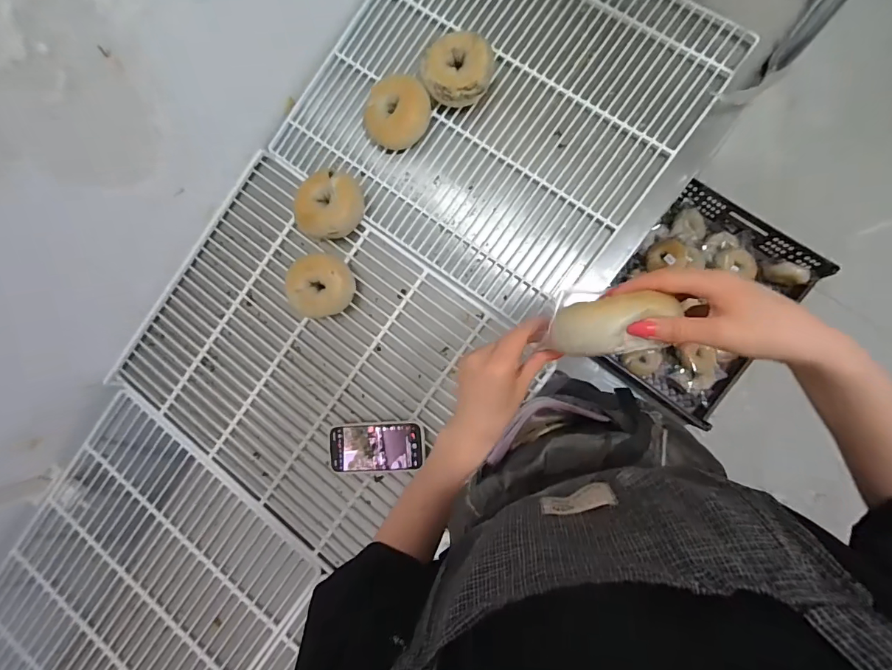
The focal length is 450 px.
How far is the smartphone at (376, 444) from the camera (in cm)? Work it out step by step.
Edges: (330, 447), (424, 446)
Physical span across the line of sight ~ 14.8 cm
Apparent span = sqrt((424 - 330)**2 + (447 - 446)**2) = 94 px
Distance from the camera = focal length * physical span / apparent span = 450 * 14.8 / 94 = 70.9 cm
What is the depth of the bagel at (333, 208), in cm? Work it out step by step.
Edges: (293, 204), (365, 204)
Physical span across the line of sight ~ 11.7 cm
Apparent span = 365 - 293 = 72 px
Distance from the camera = focal length * physical span / apparent span = 450 * 11.7 / 72 = 73.1 cm
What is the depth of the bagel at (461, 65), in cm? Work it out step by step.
Edges: (456, 31), (456, 108)
Physical span across the line of sight ~ 12.1 cm
Apparent span = 108 - 31 = 77 px
Distance from the camera = focal length * physical span / apparent span = 450 * 12.1 / 77 = 70.7 cm
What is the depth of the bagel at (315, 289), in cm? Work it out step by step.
Edges: (284, 285), (356, 285)
Physical span across the line of sight ~ 11.7 cm
Apparent span = 356 - 284 = 72 px
Distance from the camera = focal length * physical span / apparent span = 450 * 11.7 / 72 = 73.1 cm
